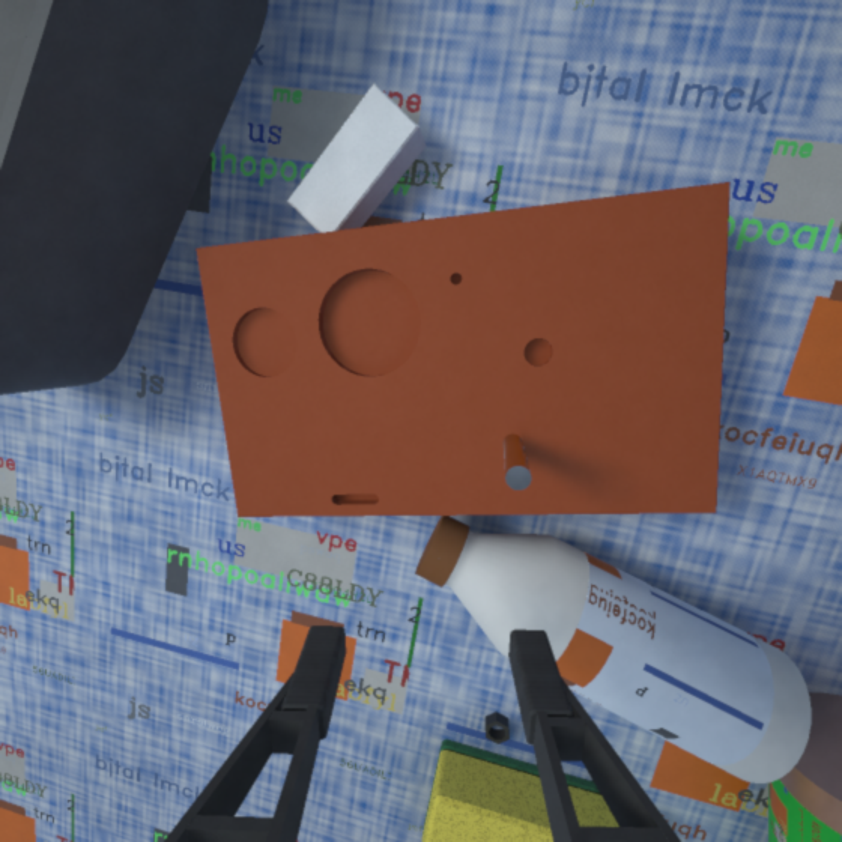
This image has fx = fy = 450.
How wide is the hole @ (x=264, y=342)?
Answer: 0.029 m
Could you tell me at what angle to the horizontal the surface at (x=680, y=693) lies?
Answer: 11°
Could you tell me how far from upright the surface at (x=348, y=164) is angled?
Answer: 90°
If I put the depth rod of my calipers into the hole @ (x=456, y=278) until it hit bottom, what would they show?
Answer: 0.004 m
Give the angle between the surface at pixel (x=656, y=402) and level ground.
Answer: 0°
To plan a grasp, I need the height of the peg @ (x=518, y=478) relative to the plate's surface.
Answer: 0.046 m
